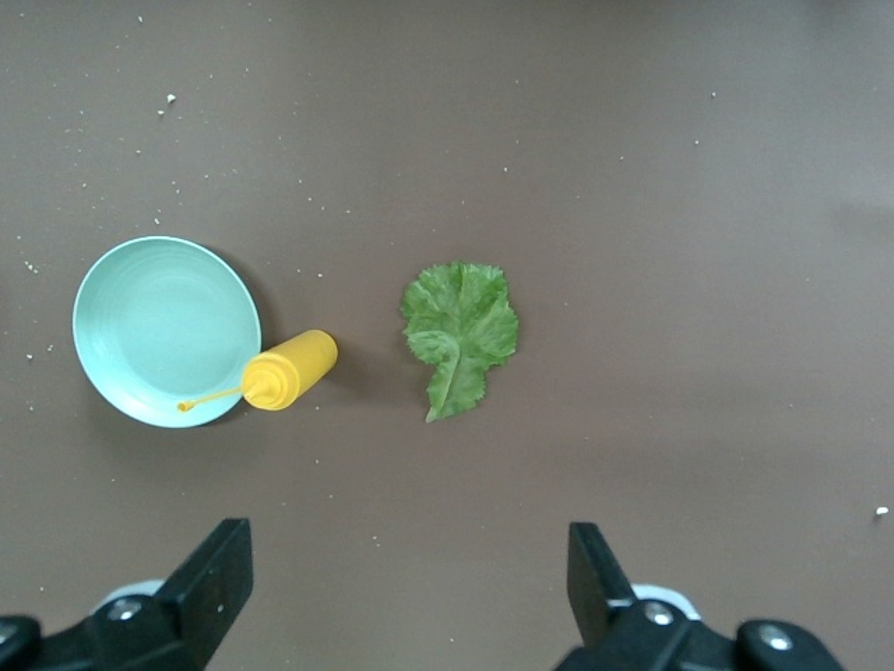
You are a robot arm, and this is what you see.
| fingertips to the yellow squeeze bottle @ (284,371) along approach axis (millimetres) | 264 |
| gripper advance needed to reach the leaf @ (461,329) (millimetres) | 392 |
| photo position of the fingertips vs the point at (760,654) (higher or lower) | higher |
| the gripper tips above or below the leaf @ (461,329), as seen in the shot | below |
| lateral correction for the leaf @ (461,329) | right |
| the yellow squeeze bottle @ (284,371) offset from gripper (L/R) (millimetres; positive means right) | -117 |
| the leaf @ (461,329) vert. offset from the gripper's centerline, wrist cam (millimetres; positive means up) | +23 |
